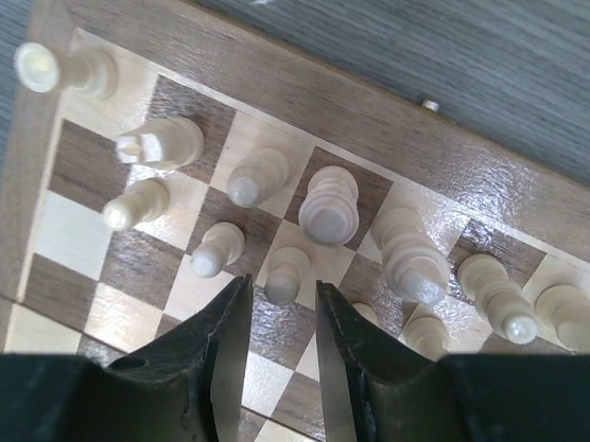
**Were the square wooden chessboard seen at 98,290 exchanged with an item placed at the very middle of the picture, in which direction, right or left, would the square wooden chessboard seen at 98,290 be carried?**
right

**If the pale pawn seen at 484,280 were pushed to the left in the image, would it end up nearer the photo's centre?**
yes

